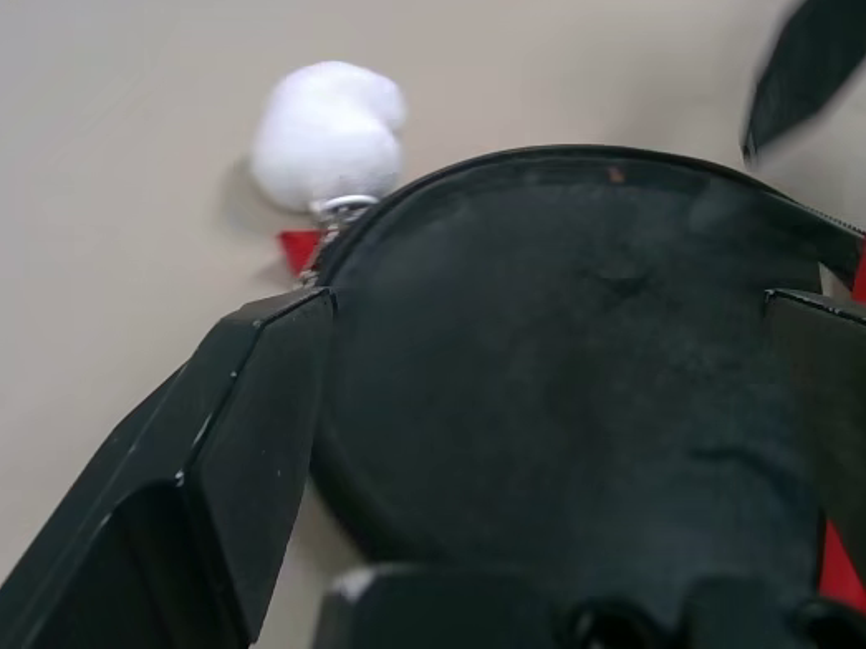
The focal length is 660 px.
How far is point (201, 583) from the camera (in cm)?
6.2
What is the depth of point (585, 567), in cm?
14.3
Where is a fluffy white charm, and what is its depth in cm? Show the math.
Location: (327, 144)
Edge pixels: (258, 131), (398, 144)
Size in pixels = sqrt((398 - 258)^2 + (144 - 131)^2) = 141 px
True size ≈ 5.3 cm
Distance = focal length * true size / size in pixels = 660 * 5.3 / 141 = 24.8 cm
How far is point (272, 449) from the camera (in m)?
0.073
